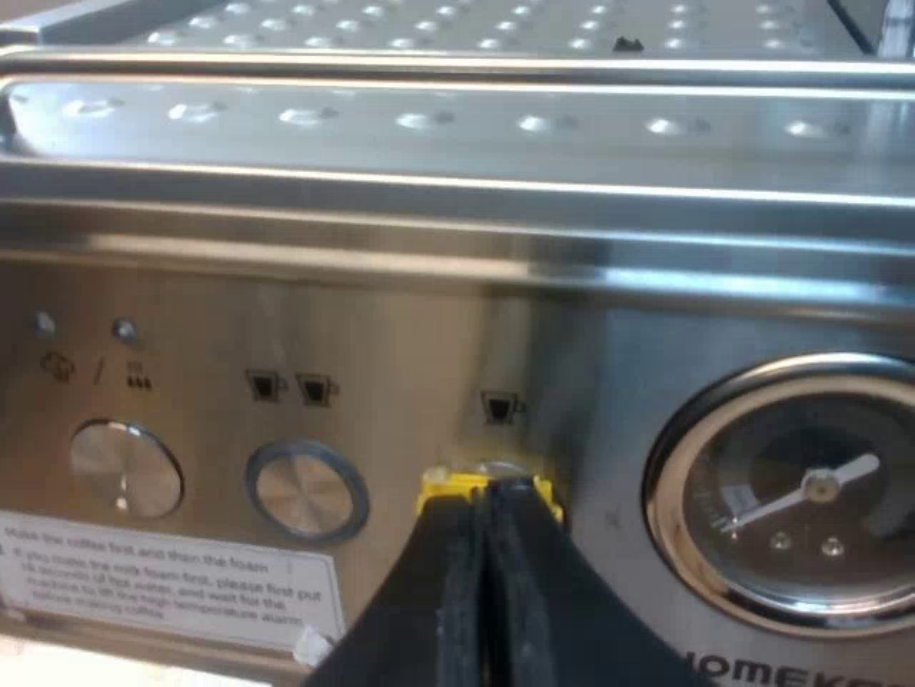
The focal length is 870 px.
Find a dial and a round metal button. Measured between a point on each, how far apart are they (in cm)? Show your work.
Dial: at (779, 494), depth: about 12.4 cm
Round metal button: at (122, 461), depth: about 14.3 cm
Gap across the image: about 10.0 cm
Depth gap = 14.3 - 12.4 = 1.9 cm
Total distance = sqrt(gap across the image^2 + depth gap^2) = sqrt(10.0^2 + 1.9^2) = 10.2 cm
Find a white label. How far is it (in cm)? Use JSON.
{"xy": [179, 586], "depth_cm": 15.5}
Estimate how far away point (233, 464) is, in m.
0.138
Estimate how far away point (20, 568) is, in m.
0.163
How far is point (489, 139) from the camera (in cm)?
12.0
